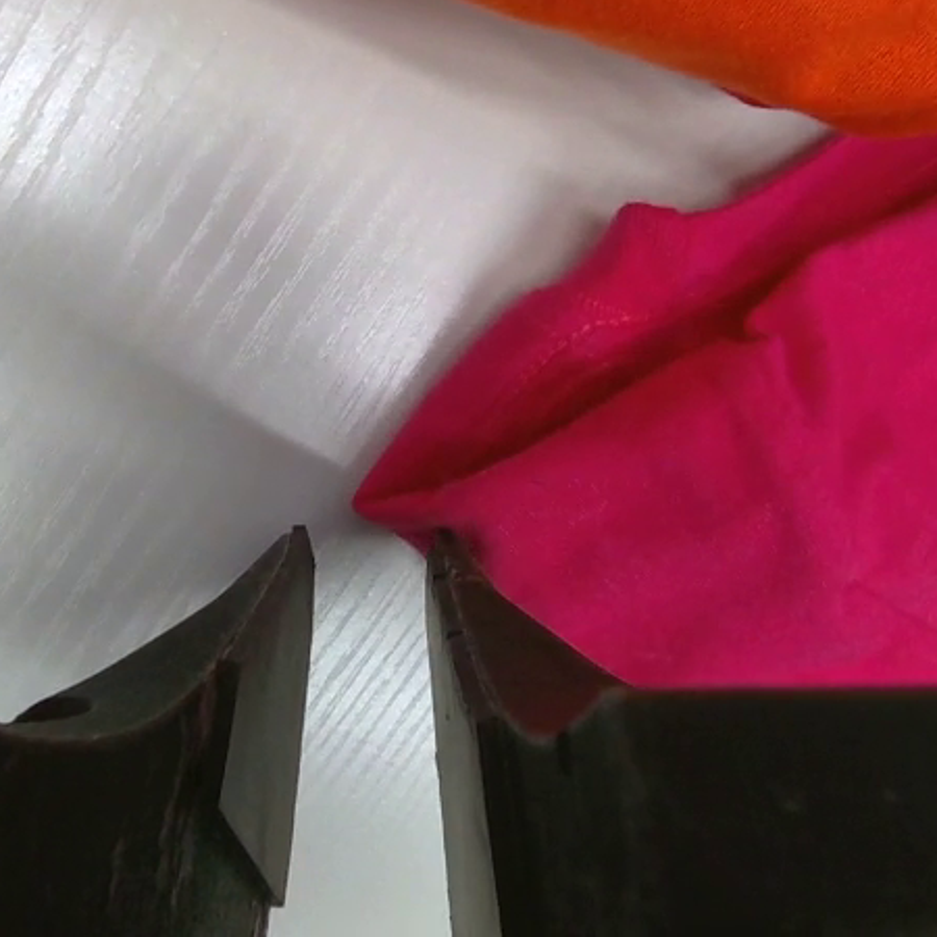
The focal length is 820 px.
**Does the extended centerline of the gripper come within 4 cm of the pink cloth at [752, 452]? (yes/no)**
no

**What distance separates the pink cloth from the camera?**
The camera is 14.7 cm from the pink cloth.

